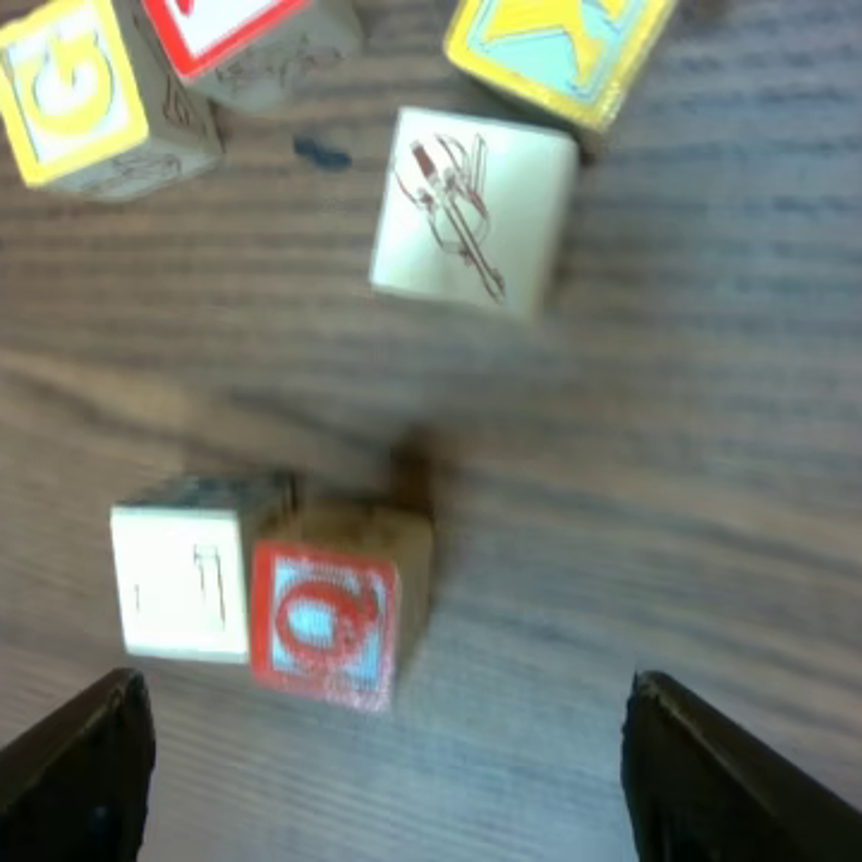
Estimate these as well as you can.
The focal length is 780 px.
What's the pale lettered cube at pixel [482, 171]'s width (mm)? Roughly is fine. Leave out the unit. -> 30
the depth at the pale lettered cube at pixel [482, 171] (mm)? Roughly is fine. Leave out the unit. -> 129
